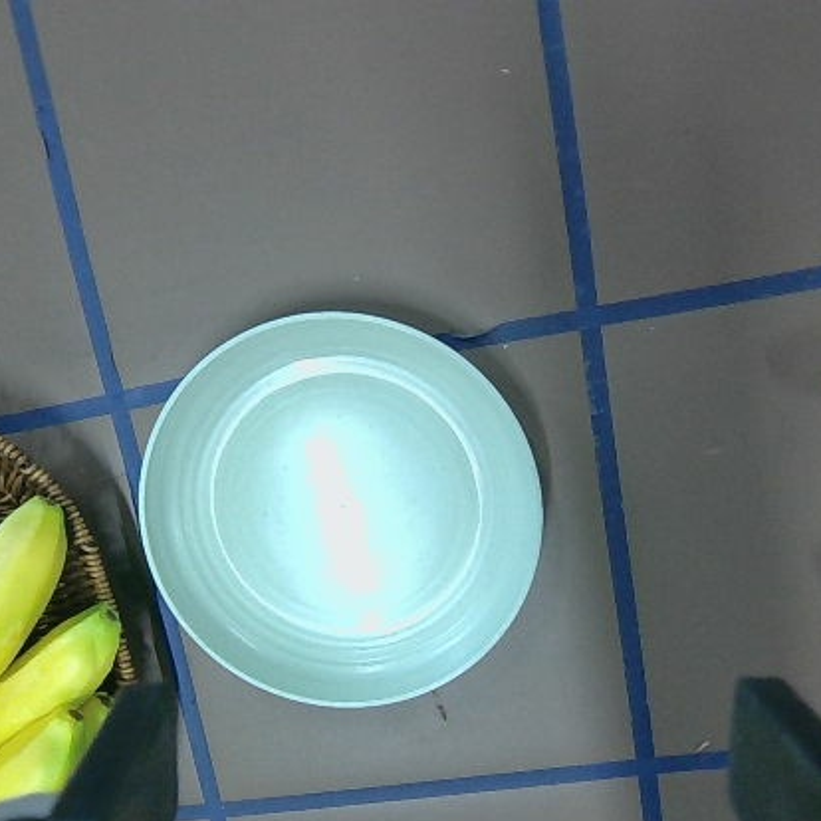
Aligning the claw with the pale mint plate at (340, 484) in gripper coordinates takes 1.6 in left and 1.2 in down.
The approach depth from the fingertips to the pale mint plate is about 11.9 in.
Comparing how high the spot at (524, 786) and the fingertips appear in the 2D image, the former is lower.
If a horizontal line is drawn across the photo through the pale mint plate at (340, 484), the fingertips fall below it.
